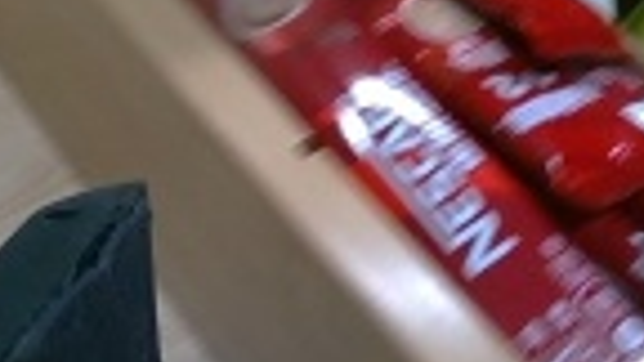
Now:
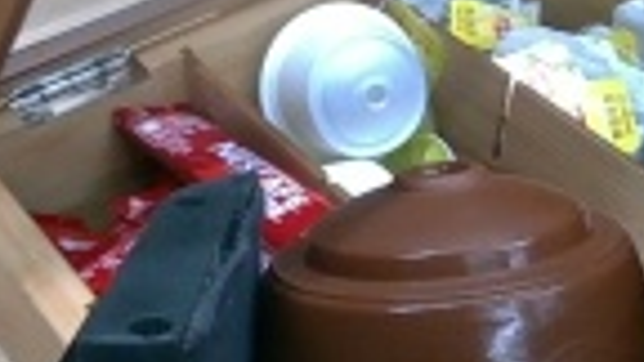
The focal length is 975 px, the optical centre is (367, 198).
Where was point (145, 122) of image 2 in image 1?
out of view
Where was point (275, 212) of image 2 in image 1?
out of view
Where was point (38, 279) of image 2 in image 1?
out of view
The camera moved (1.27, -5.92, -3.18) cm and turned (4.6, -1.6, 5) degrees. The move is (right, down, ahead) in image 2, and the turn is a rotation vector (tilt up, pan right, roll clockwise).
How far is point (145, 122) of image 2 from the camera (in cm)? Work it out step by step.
Same point in image 1: out of view, so can't triangulate
Depth by eye ≈ 28.1 cm
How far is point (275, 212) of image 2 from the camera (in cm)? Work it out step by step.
Same point in image 1: out of view, so can't triangulate
Depth by eye ≈ 24.3 cm
